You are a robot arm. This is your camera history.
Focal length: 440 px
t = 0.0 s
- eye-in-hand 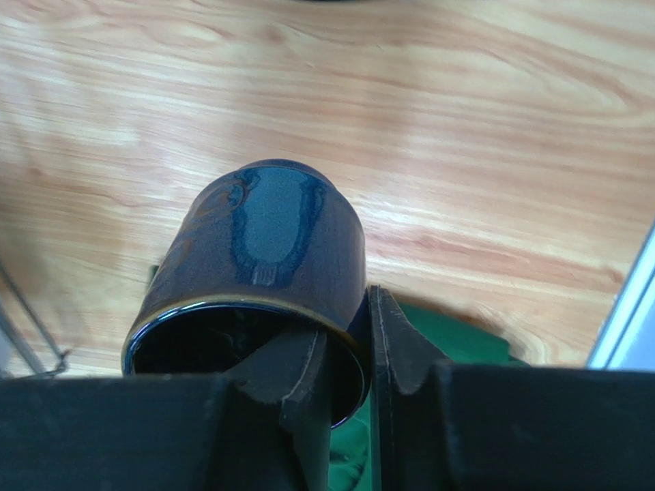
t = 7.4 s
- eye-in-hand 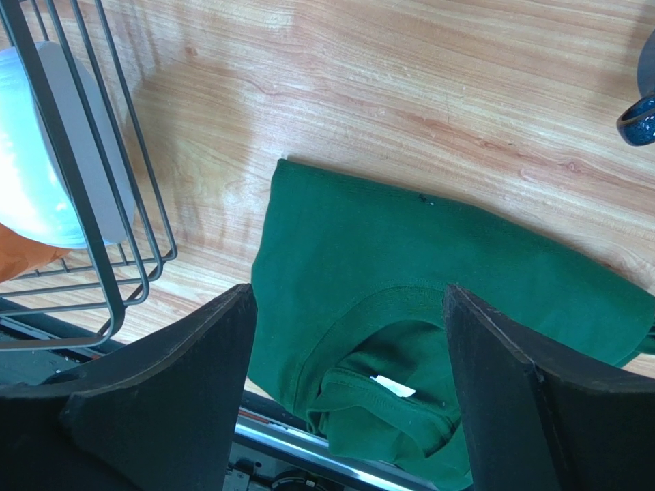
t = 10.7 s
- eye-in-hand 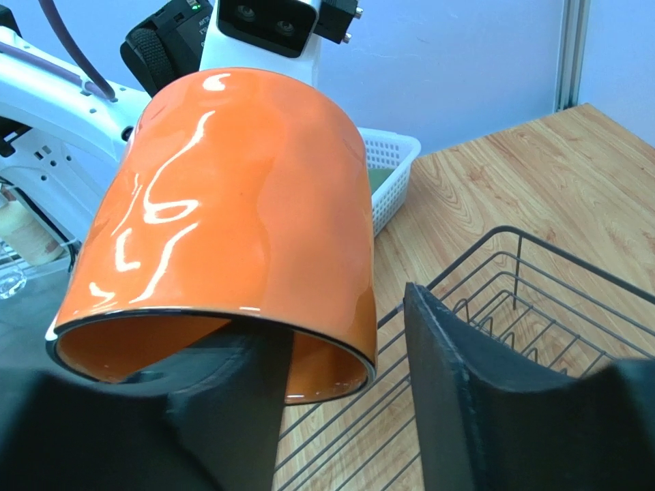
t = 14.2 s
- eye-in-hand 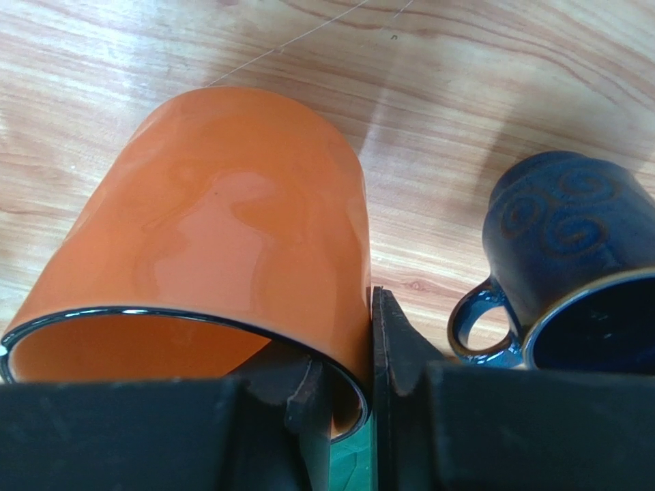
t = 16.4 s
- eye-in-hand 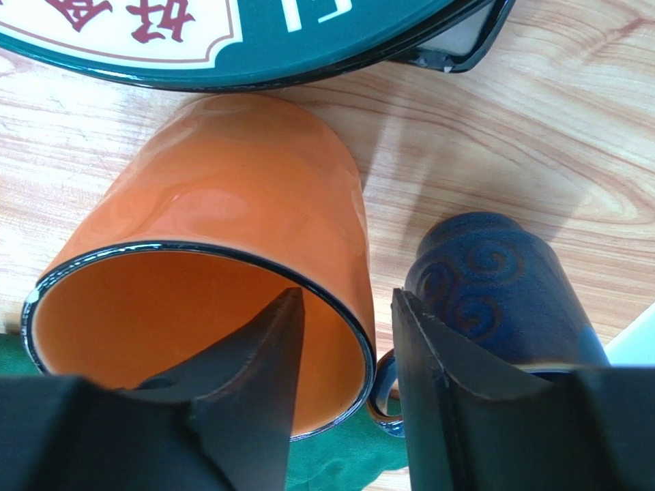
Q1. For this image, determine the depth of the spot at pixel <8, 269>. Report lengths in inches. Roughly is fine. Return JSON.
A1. {"estimate_in": 9}

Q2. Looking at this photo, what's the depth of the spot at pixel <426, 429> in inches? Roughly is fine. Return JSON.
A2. {"estimate_in": 3}

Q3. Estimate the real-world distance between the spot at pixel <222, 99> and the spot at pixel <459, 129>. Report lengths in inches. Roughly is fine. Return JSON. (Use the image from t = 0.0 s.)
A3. {"estimate_in": 6}

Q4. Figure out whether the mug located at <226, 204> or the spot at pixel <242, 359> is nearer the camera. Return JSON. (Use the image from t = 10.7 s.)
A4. {"estimate": "spot at pixel <242, 359>"}

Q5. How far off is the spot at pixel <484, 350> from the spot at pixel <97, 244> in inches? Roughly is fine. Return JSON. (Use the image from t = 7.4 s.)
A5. {"estimate_in": 8}

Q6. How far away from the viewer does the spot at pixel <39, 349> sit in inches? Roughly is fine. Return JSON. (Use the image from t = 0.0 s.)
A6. {"estimate_in": 14}

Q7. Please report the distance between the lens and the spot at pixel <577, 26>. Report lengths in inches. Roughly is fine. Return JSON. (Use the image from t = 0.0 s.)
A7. {"estimate_in": 9}

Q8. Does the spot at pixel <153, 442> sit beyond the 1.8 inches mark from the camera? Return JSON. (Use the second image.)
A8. {"estimate": true}

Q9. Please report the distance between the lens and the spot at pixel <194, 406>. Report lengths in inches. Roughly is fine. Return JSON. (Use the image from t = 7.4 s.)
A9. {"estimate_in": 4}

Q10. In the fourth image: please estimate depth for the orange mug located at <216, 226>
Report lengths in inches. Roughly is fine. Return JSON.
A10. {"estimate_in": 4}

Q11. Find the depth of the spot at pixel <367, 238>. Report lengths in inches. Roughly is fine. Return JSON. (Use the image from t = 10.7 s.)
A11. {"estimate_in": 5}

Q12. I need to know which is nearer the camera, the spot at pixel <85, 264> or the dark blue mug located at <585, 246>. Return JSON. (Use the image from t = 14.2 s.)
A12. {"estimate": "spot at pixel <85, 264>"}

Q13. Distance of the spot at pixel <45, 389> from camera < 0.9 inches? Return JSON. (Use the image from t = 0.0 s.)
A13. {"estimate": false}

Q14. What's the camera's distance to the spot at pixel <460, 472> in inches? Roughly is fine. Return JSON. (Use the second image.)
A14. {"estimate_in": 13}

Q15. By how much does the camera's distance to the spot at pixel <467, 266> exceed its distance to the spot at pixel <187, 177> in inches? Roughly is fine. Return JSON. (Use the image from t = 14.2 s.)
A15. {"estimate_in": 5}

